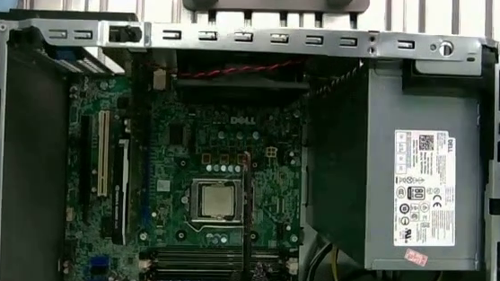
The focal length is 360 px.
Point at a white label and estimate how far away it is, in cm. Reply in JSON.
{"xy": [425, 153], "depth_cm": 23.7}
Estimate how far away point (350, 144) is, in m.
0.266
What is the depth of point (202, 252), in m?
0.367
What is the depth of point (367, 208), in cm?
23.5
